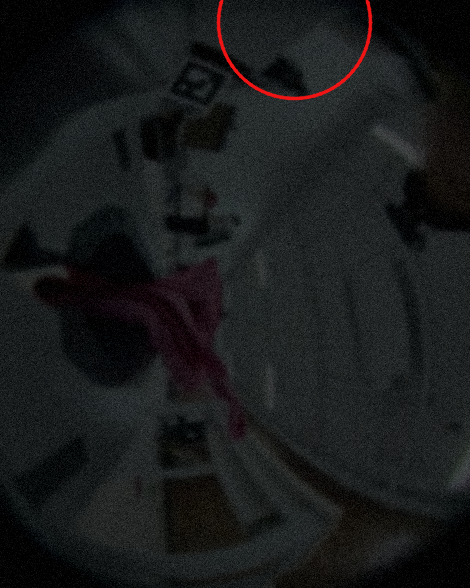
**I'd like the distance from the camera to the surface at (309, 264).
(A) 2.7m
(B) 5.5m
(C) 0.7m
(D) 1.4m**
(A)

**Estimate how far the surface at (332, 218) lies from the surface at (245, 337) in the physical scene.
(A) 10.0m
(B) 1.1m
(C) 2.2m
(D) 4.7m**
(D)

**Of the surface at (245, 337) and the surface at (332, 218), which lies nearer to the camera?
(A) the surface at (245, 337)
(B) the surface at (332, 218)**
(B)

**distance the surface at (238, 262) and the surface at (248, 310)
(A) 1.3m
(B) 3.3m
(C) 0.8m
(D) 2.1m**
(D)

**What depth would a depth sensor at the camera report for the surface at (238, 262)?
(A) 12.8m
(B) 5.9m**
(B)

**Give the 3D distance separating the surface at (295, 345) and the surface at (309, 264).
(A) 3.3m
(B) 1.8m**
(B)

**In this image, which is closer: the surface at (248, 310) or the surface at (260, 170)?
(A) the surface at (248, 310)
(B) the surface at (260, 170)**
(B)

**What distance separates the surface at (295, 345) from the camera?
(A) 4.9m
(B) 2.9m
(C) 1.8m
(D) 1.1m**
(B)

